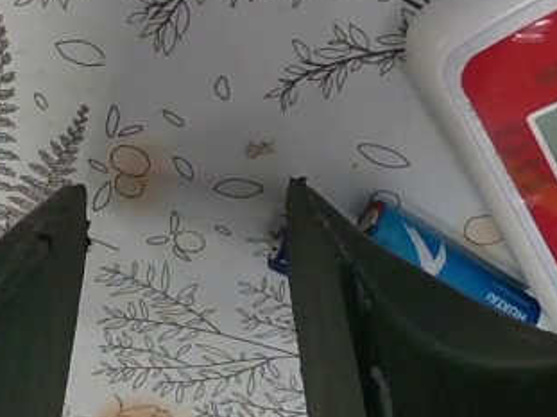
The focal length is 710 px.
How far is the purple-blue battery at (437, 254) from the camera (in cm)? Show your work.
True size ~ 4.3 cm
Opposite edges: (365, 213), (540, 314)
Apparent size = sqrt((540 - 365)**2 + (314 - 213)**2) = 202 px
Depth = focal length * true size / apparent size = 710 * 4.3 / 202 = 15.1 cm
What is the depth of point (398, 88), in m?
0.140
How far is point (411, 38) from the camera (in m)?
0.129
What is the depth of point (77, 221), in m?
0.133
